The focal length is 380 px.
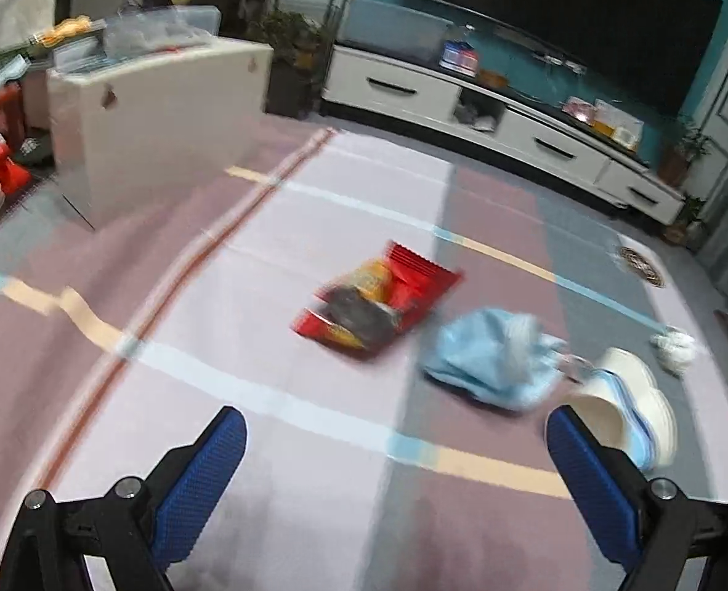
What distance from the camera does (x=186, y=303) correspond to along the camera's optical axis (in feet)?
0.687

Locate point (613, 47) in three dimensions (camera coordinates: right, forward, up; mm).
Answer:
(1244, 1312, 1300)

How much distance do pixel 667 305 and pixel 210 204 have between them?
0.507 meters

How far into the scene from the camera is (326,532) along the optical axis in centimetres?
13.8

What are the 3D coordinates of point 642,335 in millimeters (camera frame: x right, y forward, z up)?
(269, 295, -38)

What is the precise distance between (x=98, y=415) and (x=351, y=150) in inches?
14.42

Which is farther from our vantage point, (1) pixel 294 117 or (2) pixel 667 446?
(1) pixel 294 117

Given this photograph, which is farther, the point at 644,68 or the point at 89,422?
the point at 644,68

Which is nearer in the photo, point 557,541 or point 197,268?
point 557,541

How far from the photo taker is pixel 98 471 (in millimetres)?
127

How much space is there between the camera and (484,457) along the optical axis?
180 millimetres

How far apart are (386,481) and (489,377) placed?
0.075 meters

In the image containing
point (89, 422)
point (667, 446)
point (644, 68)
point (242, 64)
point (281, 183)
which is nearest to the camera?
point (89, 422)

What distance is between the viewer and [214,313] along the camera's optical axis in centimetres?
20.9

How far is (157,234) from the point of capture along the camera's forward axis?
0.798ft

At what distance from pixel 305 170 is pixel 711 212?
2780 millimetres

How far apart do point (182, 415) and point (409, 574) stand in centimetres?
12.7

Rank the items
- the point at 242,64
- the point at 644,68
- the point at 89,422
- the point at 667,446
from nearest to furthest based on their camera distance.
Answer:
the point at 89,422
the point at 667,446
the point at 242,64
the point at 644,68

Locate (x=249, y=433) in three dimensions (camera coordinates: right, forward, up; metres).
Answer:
(-0.055, 0.164, -0.064)

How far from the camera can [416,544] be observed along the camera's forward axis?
0.140 m

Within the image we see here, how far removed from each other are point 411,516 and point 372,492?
2.1 centimetres

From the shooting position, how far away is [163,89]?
212 millimetres

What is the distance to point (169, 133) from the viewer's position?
242 millimetres
